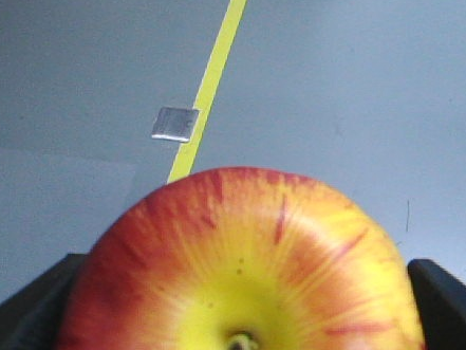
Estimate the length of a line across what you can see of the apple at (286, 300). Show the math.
True span ≈ 6.5 cm
Edges: (69, 300), (413, 300)
Apparent span = 413 − 69 = 344 px
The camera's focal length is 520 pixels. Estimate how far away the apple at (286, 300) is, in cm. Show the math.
Distance = focal length × true span / apparent span = 520 × 6.5 / 344 = 9.8 cm
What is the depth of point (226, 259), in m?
0.096
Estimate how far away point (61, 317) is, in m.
0.100
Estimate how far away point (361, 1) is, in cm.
160.4
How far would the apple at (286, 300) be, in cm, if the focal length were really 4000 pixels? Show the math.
Distance = focal length × true span / apparent span = 4000 × 6.5 / 344 = 75.6 cm
